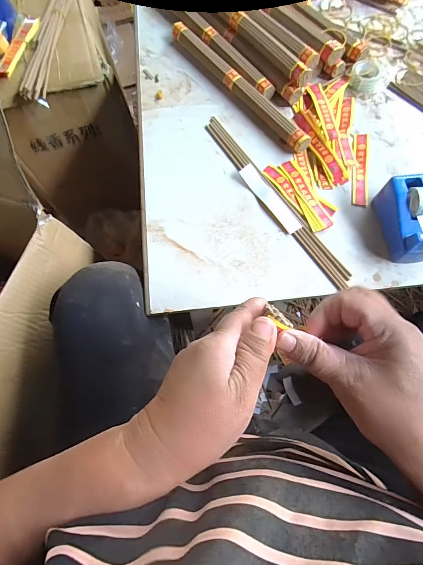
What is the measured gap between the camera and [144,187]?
461 mm

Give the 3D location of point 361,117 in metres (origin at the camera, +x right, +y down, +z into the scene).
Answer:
(0.228, -0.251, 0.491)

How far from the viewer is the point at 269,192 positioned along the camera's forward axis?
44.9 centimetres

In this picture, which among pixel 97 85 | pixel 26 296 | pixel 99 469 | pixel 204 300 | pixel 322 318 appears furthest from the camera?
pixel 97 85

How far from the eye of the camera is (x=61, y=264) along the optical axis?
49.5 cm

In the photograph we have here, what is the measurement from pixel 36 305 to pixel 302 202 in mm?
403

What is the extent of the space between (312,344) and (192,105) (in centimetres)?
45.3

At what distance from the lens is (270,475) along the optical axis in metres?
0.19

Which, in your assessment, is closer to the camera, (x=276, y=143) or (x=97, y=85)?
(x=276, y=143)

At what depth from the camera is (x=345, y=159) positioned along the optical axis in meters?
0.46

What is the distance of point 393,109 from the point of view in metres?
0.50

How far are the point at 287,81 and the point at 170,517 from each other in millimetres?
550

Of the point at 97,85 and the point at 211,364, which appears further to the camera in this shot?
the point at 97,85

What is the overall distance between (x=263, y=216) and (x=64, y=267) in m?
0.31

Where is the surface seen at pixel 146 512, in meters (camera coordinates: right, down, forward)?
(-0.036, 0.127, 0.180)

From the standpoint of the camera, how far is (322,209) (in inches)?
17.33

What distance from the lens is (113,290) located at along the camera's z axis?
384mm

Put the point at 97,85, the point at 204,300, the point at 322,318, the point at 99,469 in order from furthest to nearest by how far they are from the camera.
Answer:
1. the point at 97,85
2. the point at 204,300
3. the point at 322,318
4. the point at 99,469

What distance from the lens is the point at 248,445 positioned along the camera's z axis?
0.26m

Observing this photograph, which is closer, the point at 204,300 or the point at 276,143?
the point at 204,300

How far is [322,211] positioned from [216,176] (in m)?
0.16

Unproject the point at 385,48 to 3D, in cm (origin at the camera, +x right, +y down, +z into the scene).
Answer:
(29.2, -39.2, 54.4)

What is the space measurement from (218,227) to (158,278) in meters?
0.11
